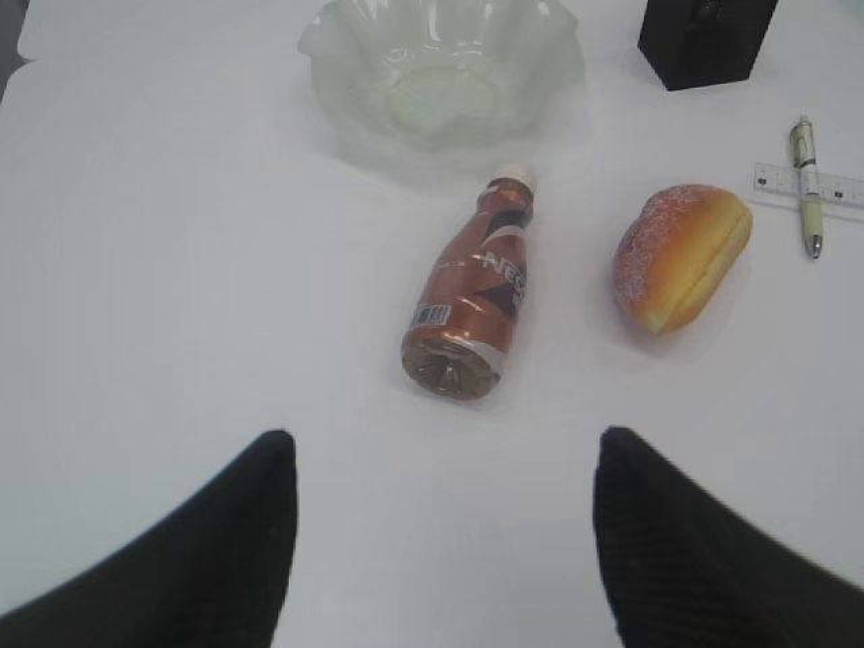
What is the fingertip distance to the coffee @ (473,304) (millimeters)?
234 mm
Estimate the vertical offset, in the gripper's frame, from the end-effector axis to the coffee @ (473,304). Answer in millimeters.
54 mm down
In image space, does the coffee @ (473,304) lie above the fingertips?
yes
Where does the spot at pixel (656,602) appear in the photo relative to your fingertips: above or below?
below
